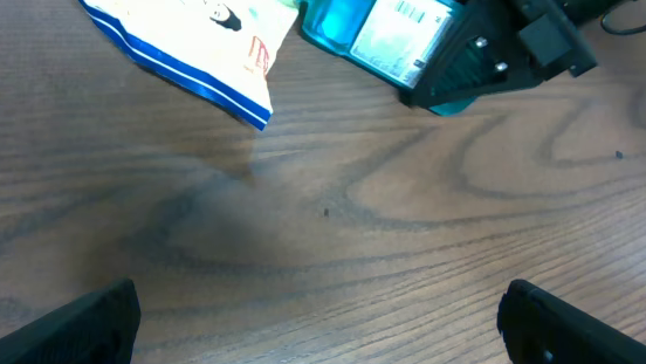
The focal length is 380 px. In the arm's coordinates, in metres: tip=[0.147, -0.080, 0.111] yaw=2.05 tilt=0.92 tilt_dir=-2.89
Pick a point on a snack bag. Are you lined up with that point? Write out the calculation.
Snack bag: pixel (199, 20)
Spot straight below the gripper: (249, 323)
Error right in the picture ≈ -0.045 m
Error up in the picture ≈ 0.141 m
Picture right, in the arm's axes = (cos(yaw), sin(yaw)) = (cos(2.05), sin(2.05)) = (-0.461, 0.887)
Picture up, in the arm's axes = (-sin(yaw), cos(yaw)) = (-0.887, -0.461)
Move = error right * picture right + error up * picture up = -0.045 * (-0.461, 0.887) + 0.141 * (-0.887, -0.461) = (-0.104, -0.105) m
New position = tip + move = (0.147, -0.080) + (-0.104, -0.105) = (0.043, -0.185) m
Distance to move = sqrt((-0.104)^2 + (-0.105)^2) = 0.148 m
Lined up (within 0.02 m)? 0.148 >= 0.02, so no
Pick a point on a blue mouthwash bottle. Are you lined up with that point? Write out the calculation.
Blue mouthwash bottle: pixel (378, 18)
Spot straight below the gripper: (249, 323)
Error right in the picture ≈ 0.064 m
Error up in the picture ≈ 0.189 m
Picture right, in the arm's axes = (cos(yaw), sin(yaw)) = (cos(2.05), sin(2.05)) = (-0.461, 0.887)
Picture up, in the arm's axes = (-sin(yaw), cos(yaw)) = (-0.887, -0.461)
Move = error right * picture right + error up * picture up = 0.064 * (-0.461, 0.887) + 0.189 * (-0.887, -0.461) = (-0.197, -0.030) m
New position = tip + move = (0.147, -0.080) + (-0.197, -0.030) = (-0.050, -0.110) m
Distance to move = sqrt((-0.197)^2 + (-0.030)^2) = 0.199 m
Lined up (within 0.02 m)? 0.199 >= 0.02, so no
